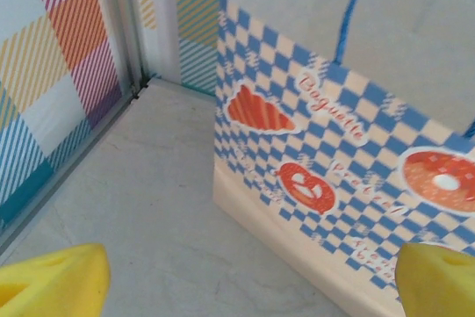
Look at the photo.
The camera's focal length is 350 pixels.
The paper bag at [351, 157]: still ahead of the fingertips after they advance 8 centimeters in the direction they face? Yes
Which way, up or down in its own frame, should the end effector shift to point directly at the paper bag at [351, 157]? Down
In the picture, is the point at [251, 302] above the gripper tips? No
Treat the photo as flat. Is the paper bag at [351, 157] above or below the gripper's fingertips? Above
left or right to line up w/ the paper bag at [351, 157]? Right
